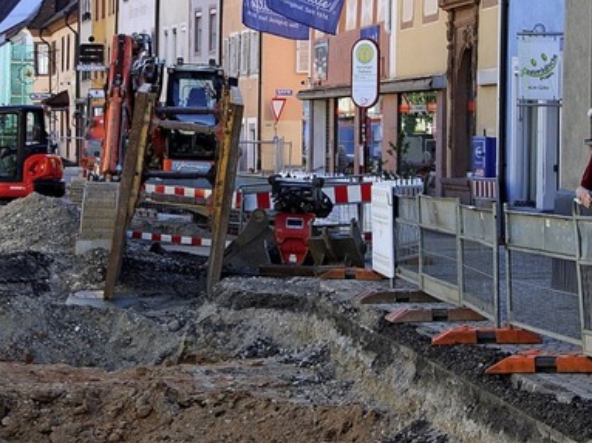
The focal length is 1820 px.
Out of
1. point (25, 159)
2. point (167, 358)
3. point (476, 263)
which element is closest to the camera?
point (476, 263)

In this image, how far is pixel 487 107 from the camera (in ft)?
102

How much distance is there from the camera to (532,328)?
443 inches

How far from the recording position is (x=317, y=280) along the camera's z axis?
18.9 meters

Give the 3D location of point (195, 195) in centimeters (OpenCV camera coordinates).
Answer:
(-116, -30, 2095)

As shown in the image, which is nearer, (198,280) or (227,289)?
(227,289)

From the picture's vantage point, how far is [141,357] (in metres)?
18.4

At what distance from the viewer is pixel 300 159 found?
49.5m

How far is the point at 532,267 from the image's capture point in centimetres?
1092

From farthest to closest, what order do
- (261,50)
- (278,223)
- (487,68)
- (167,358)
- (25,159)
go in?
(261,50)
(25,159)
(487,68)
(278,223)
(167,358)

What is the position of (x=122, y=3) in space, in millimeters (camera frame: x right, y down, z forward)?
(-7545, -9500, 79035)

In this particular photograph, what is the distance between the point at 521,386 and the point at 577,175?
403 inches

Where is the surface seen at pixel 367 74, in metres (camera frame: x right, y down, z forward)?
(1.05, -2.17, 26.86)

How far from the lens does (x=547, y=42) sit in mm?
22860

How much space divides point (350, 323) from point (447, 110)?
1904cm

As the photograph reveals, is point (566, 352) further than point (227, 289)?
No

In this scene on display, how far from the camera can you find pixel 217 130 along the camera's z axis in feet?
68.9

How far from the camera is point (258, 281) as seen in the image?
19.6 metres

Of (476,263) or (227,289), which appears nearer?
(476,263)

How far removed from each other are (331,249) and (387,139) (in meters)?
16.6

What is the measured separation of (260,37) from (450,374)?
42633mm

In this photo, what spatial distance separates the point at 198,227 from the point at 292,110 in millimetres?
21511

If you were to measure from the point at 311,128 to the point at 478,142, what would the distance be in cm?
1685
